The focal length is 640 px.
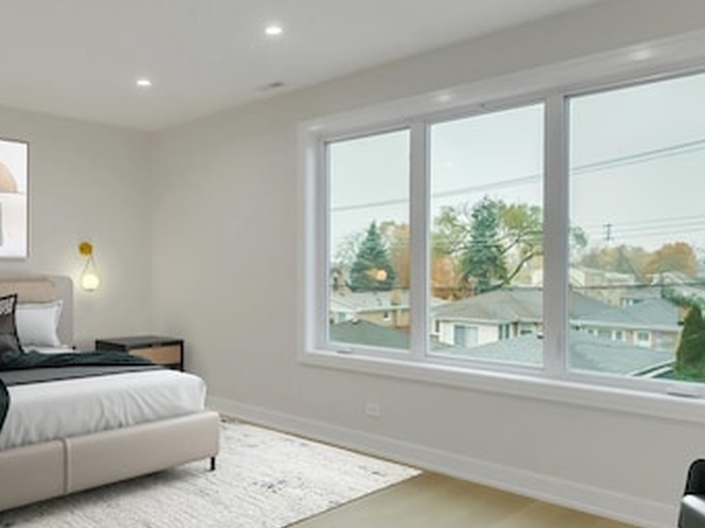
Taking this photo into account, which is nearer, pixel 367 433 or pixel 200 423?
pixel 200 423

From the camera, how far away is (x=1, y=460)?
276cm

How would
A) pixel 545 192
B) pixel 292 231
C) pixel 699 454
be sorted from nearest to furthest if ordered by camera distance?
pixel 699 454
pixel 545 192
pixel 292 231

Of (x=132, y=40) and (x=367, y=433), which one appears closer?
(x=132, y=40)

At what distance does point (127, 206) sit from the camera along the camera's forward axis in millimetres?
5866

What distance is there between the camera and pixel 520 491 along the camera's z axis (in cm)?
373

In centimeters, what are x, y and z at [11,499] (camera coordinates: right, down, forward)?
(-162, 112, 281)

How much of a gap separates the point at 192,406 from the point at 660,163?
112 inches

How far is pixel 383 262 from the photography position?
4.63 m

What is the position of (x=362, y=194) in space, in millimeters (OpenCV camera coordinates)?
(47, -504, 4743)

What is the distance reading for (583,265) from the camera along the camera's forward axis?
375cm

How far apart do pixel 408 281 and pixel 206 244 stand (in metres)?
2.01

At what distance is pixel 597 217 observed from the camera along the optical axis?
146 inches

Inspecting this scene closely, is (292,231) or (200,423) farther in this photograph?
(292,231)

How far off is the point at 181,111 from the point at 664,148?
3.61 metres

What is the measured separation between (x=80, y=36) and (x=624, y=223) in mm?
3197

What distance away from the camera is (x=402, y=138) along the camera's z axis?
4.56 m

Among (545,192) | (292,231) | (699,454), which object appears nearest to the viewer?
(699,454)

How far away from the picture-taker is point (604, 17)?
356 centimetres

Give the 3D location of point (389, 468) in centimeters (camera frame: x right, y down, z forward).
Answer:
(21, 128, 405)

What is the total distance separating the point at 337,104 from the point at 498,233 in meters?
1.50

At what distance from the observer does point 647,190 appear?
11.7 ft

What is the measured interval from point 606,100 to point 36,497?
360 centimetres
